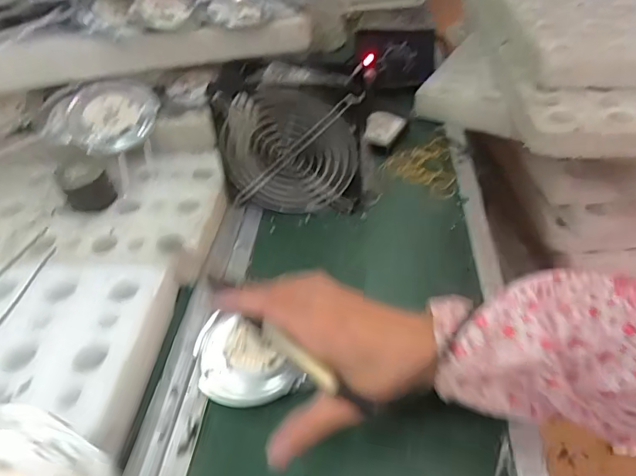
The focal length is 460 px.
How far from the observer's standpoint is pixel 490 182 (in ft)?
2.58

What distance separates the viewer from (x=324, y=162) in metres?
0.47

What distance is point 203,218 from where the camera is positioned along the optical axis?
1.579 feet

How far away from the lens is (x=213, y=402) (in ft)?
1.16

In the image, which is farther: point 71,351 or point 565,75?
point 565,75

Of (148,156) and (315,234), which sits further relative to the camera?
(148,156)

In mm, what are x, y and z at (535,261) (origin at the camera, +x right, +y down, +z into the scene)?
(374, 41, 799)

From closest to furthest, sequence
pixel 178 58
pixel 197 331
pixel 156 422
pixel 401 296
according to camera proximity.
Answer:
pixel 156 422 < pixel 197 331 < pixel 401 296 < pixel 178 58

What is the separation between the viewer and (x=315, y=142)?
0.45 m

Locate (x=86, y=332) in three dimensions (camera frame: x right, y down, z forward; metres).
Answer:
(-0.188, 0.077, 0.378)

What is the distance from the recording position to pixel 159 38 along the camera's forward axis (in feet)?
1.83

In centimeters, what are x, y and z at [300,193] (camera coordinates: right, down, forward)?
(-1.9, -4.8, 50.1)

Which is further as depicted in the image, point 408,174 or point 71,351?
point 408,174

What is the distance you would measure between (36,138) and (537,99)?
1.988ft

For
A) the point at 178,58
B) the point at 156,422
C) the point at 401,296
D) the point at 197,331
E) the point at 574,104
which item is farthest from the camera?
the point at 178,58

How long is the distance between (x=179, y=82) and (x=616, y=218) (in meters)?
0.59

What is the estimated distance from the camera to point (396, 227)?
0.49 meters

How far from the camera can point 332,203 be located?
1.655 ft

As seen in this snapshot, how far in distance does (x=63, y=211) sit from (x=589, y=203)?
64.4 centimetres

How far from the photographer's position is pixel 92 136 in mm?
545

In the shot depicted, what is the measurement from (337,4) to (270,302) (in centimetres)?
88.4

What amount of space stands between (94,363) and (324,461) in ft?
0.62

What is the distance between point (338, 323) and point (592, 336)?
0.537 ft
